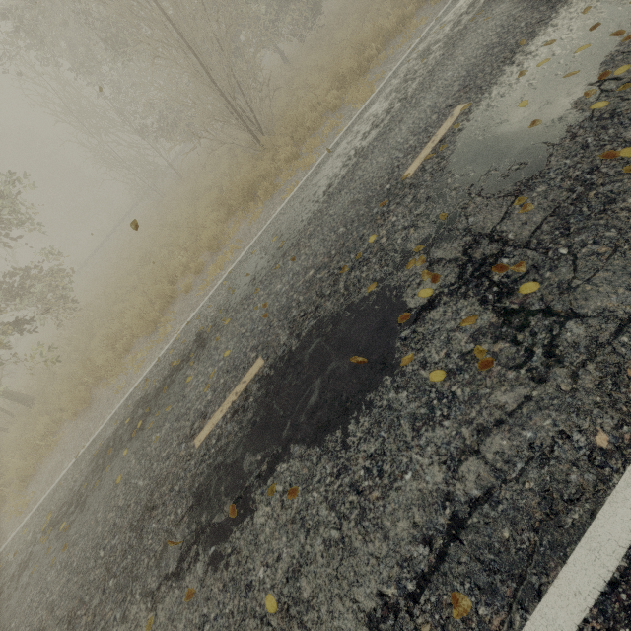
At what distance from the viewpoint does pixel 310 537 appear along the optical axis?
2.76 metres

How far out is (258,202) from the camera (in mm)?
9141

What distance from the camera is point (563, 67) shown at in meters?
3.98

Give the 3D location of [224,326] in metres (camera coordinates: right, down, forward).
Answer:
(-1.70, 0.21, 5.89)

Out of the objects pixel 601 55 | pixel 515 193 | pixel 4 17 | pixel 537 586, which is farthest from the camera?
pixel 4 17

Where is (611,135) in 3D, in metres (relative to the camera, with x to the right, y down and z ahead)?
(2.89, -1.76, 3.08)

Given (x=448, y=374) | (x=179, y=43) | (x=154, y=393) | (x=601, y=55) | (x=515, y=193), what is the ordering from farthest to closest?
1. (x=179, y=43)
2. (x=154, y=393)
3. (x=601, y=55)
4. (x=515, y=193)
5. (x=448, y=374)

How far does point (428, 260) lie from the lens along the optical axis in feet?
11.9

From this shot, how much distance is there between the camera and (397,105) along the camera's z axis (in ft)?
21.3

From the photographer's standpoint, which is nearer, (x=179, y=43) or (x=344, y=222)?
(x=344, y=222)

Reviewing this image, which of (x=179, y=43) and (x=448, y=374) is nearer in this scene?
(x=448, y=374)

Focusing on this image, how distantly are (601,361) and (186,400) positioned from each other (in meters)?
5.25

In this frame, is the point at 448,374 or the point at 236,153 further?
the point at 236,153

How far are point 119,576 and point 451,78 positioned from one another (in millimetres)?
9088

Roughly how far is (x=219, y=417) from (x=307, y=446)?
5.59 ft

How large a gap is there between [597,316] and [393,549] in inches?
91.1

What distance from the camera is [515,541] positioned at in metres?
2.00

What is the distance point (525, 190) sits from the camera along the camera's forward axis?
10.9 feet

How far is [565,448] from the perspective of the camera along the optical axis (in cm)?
209

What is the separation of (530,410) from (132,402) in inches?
282

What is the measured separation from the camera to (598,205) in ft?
9.16
